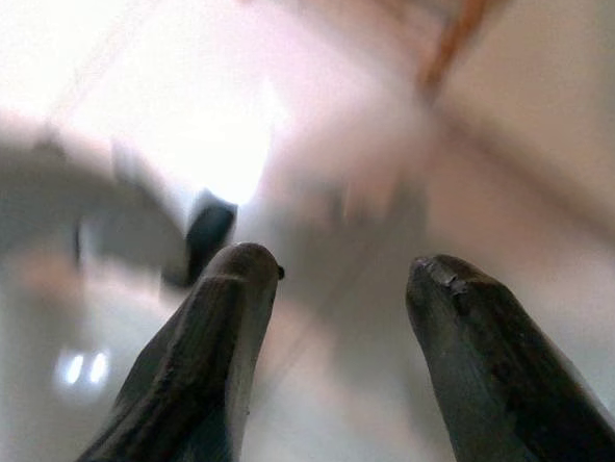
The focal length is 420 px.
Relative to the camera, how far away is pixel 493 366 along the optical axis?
6.3cm

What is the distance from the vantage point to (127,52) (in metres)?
0.678

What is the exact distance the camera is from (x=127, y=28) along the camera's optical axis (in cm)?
68.2

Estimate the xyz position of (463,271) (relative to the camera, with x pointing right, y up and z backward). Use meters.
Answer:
(0.031, -0.008, -0.083)

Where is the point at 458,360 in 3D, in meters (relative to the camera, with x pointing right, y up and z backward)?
(0.026, -0.022, -0.073)

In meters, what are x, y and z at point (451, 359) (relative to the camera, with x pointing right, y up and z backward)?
(0.026, -0.023, -0.076)

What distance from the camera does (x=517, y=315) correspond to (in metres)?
0.070

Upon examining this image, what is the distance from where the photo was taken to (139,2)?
2.240ft

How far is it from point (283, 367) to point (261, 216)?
239 millimetres

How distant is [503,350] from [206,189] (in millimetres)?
619

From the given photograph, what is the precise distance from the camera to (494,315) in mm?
69

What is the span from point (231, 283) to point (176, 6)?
0.742m

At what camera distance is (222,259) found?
0.085 meters

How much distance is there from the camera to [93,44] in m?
0.678

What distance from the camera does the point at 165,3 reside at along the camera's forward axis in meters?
0.683
